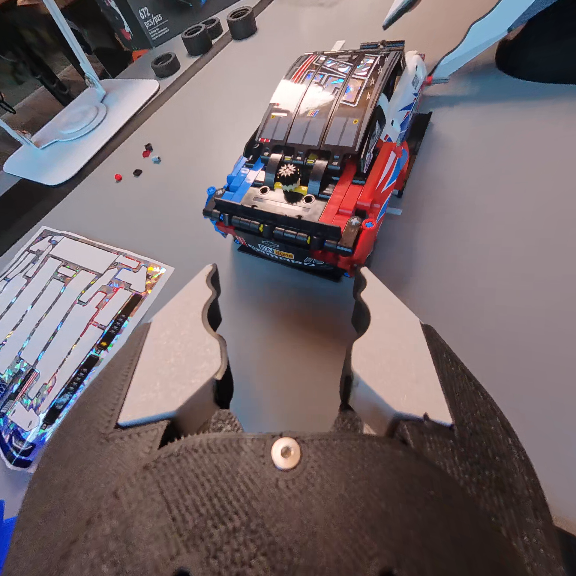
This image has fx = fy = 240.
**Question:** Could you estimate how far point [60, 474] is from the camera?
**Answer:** Around 5.0 cm.

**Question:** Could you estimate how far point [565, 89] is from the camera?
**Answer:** Around 20.4 cm.

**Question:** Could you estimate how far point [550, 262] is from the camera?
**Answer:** Around 14.9 cm.

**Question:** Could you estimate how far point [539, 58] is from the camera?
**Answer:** Around 20.6 cm.

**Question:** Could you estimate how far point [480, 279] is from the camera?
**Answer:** Around 15.4 cm.

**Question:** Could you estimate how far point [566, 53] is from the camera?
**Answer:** Around 19.8 cm.

